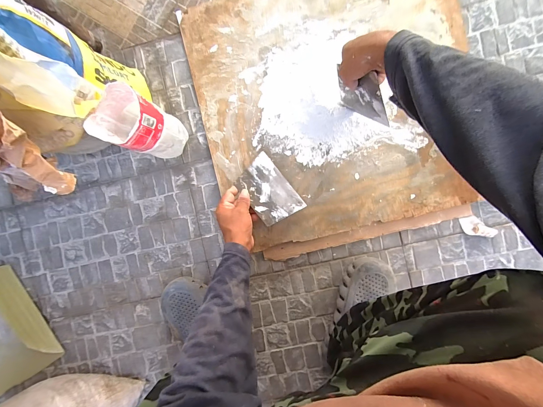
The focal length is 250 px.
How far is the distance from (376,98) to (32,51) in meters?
0.509

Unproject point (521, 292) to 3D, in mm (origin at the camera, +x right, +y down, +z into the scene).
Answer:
(205, 73, 204)

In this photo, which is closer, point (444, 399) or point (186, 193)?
point (444, 399)

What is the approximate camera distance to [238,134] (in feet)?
1.893

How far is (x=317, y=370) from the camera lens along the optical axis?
1.973ft

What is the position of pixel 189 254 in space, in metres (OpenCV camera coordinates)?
(-0.201, 0.124, 0.610)

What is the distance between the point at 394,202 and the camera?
0.551 m

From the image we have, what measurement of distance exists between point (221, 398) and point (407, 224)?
1.600 ft

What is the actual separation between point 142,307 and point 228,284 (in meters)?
0.362

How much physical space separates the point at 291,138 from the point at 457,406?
49.3 centimetres

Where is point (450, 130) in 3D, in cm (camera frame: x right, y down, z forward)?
(19.9, -8.1, 27.7)

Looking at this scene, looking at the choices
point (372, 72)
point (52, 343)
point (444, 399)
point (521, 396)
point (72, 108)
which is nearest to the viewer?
point (521, 396)

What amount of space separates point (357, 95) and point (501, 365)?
42.6 cm

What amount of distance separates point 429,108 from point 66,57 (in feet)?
1.685

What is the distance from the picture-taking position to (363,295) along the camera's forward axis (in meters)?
0.520

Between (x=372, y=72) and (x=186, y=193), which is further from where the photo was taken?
(x=186, y=193)

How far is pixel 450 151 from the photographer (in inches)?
11.04

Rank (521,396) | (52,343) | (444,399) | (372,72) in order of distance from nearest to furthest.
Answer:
(521,396), (444,399), (372,72), (52,343)

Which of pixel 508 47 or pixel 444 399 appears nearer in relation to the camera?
pixel 444 399

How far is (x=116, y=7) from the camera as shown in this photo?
617mm

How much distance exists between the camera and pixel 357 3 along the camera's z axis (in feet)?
1.806

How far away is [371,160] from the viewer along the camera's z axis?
0.552 m

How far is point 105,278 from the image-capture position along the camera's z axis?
0.632 metres
